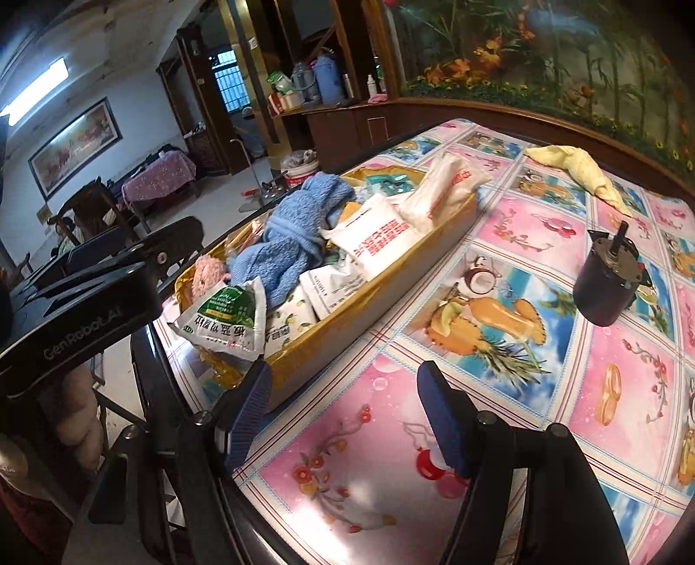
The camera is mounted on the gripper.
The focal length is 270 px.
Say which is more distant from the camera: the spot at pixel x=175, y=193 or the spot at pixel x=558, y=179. The spot at pixel x=175, y=193, I'd say.
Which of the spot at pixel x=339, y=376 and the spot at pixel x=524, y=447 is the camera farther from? The spot at pixel x=339, y=376 is more distant.
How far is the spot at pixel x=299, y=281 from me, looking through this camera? The camera is 214 millimetres from the spot at pixel x=299, y=281.
